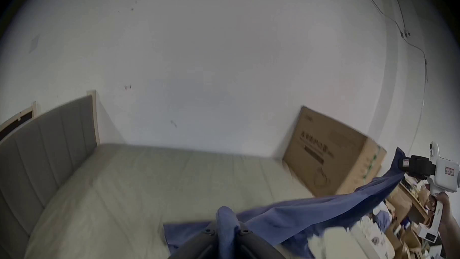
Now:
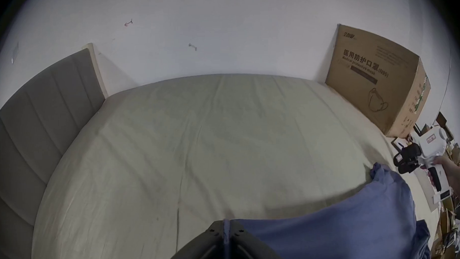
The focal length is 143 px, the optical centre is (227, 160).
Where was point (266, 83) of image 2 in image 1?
[225, 165]
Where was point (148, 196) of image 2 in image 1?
[131, 246]
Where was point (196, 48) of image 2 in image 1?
[176, 125]
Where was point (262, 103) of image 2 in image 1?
[214, 189]
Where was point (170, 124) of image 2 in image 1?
[147, 198]
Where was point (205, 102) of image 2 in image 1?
[173, 184]
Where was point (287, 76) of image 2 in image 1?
[247, 155]
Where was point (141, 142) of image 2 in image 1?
[127, 208]
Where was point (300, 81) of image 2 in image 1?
[257, 161]
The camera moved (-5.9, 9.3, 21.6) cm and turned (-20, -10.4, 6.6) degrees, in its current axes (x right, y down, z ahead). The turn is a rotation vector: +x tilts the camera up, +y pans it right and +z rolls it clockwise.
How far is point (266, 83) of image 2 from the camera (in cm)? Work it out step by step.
Match in image 1: (225, 165)
Lens distortion: too large to triangulate
Estimated depth ≈ 61.2 cm
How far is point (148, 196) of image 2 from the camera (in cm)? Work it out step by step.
Match in image 1: (131, 246)
Lens distortion: too large to triangulate
Estimated depth ≈ 22.7 cm
